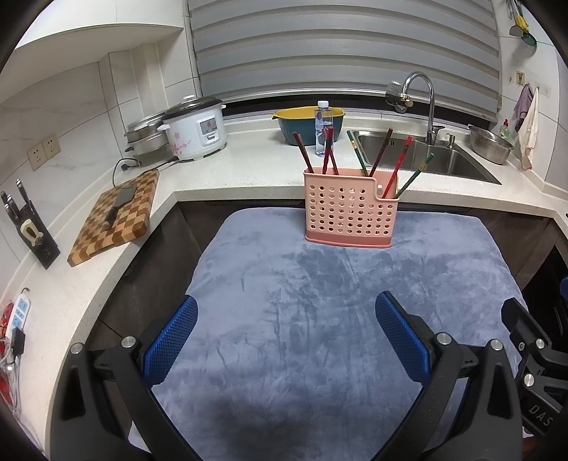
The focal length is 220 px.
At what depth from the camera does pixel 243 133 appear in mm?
1008

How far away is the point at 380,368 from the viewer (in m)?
0.238

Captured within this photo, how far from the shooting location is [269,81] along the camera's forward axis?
0.878 metres

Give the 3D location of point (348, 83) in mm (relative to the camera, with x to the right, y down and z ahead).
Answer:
(303, -694, 827)

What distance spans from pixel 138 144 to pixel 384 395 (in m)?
1.120

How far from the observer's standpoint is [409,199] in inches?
19.69

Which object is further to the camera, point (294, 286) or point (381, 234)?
point (381, 234)

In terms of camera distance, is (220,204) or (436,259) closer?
(436,259)

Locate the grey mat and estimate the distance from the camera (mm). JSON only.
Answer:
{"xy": [319, 319], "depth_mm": 318}

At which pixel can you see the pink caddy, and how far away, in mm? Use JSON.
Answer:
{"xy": [350, 209], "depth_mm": 399}

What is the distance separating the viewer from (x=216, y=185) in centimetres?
59.3

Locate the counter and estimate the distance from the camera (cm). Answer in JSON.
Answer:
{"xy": [248, 170], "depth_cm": 64.2}

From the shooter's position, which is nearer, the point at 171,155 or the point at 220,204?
the point at 220,204

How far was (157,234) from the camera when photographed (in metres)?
0.554

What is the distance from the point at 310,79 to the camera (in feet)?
2.788

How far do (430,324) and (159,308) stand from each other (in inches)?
26.61

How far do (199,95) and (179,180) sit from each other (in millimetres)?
624

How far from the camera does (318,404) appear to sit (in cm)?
21.4

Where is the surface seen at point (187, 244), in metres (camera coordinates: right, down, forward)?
(-0.338, 0.048, 0.708)

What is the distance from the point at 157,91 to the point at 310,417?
1.377m
